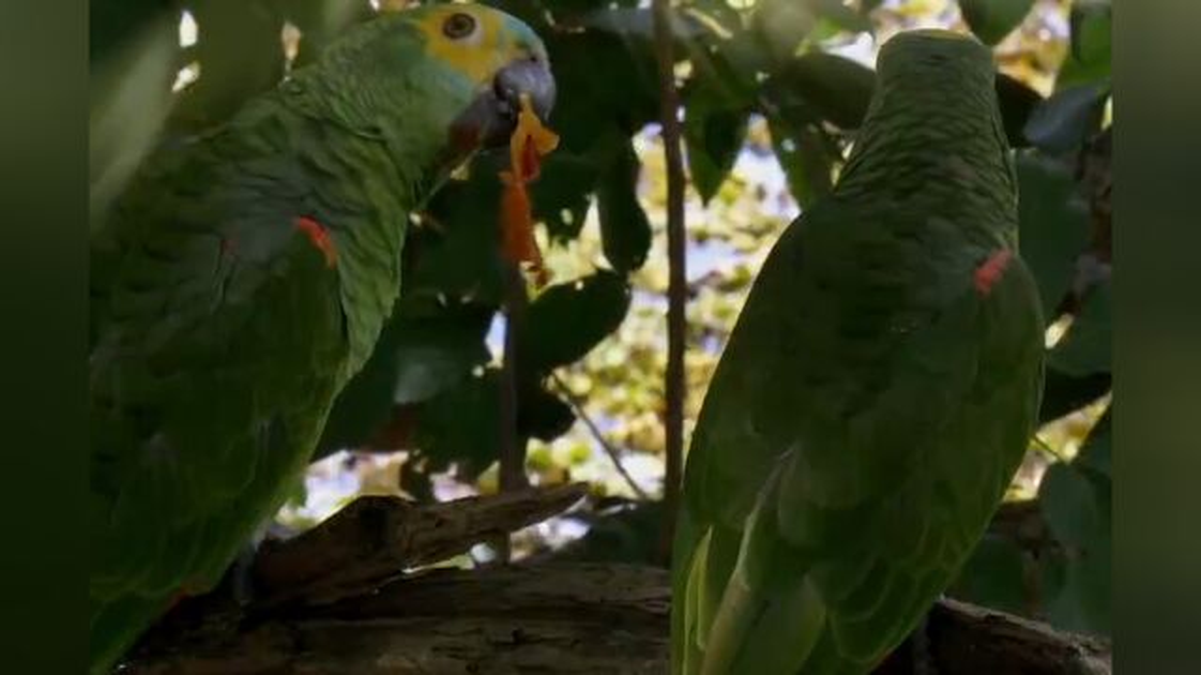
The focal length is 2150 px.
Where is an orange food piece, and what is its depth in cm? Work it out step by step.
Pixel: (516, 192)
Edge pixels: (518, 265), (528, 98)
Size in the image = √((528 - 518)² + (265 - 98)²) = 167 px
Real size ≈ 4.9 cm
Depth = focal length · real size / size in the image = 2150 · 4.9 / 167 = 63.1 cm
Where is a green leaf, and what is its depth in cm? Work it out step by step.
Pixel: (128, 102)
Edge pixels: (94, 227), (152, 12)
Size in the image = √((152 - 94)² + (227 - 12)²) = 223 px
Real size ≈ 6.5 cm
Depth = focal length · real size / size in the image = 2150 · 6.5 / 223 = 62.7 cm
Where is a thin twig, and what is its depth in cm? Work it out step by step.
Pixel: (511, 396)
Edge pixels: (507, 561), (515, 265)
Size in the image = √((515 - 507)² + (561 - 265)²) = 296 px
Real size ≈ 9.3 cm
Depth = focal length · real size / size in the image = 2150 · 9.3 / 296 = 67.6 cm
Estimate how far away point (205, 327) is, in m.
0.607
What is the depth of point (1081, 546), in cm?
63.0
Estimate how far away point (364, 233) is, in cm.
63.9
